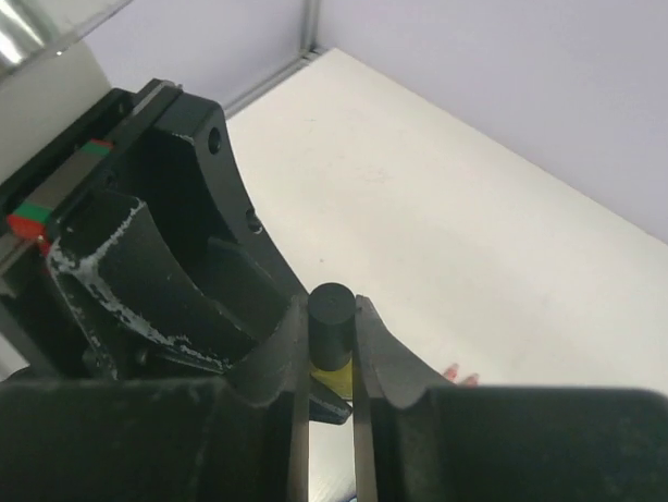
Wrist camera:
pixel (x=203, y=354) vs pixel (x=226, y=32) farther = pixel (x=226, y=32)
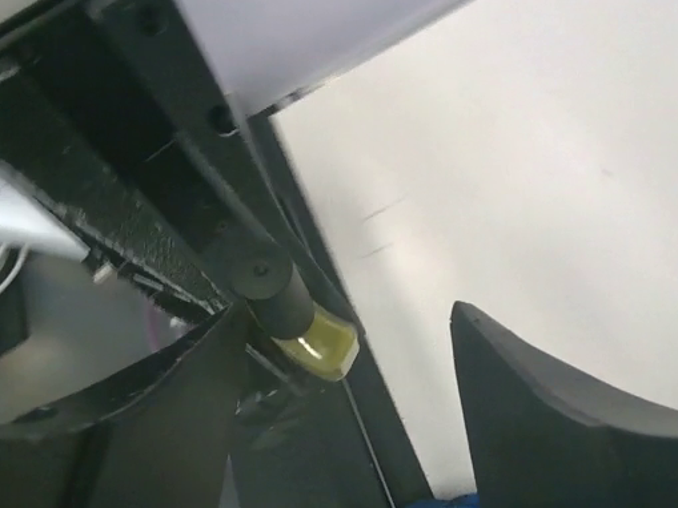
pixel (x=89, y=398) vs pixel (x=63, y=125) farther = pixel (x=63, y=125)
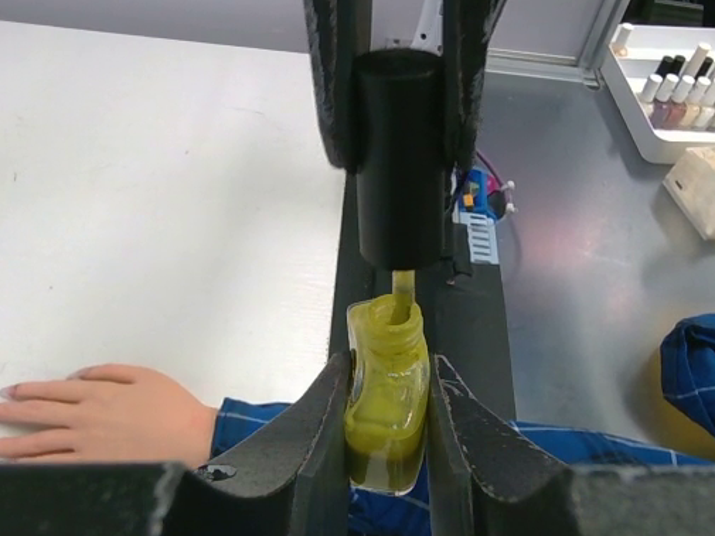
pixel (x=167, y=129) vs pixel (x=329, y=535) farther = pixel (x=167, y=129)
